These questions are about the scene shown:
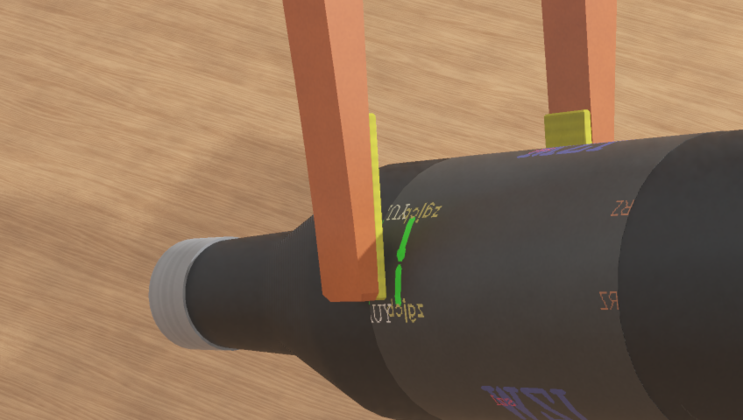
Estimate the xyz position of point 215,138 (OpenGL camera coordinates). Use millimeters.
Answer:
(-147, 67, -1838)

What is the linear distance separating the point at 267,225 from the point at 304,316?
1.296 meters

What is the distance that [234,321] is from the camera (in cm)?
48.8

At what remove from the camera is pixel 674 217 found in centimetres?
35.1

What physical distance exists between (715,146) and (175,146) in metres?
1.492

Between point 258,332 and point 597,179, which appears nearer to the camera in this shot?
point 597,179

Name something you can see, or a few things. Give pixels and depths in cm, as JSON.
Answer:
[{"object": "bottle", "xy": [505, 288], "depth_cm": 38.2}]

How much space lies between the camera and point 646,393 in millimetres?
361

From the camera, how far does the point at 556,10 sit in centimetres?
45.8

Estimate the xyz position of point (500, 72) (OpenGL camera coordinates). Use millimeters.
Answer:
(126, 135, -1910)

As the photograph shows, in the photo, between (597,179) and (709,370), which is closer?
(709,370)

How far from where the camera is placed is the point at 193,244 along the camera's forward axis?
0.516 m

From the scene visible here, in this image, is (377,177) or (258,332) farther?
(258,332)

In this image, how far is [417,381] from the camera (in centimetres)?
41.4

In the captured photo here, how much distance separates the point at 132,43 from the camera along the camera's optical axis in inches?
77.63

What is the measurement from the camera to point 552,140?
18.02 inches

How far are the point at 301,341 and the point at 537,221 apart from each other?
88 mm
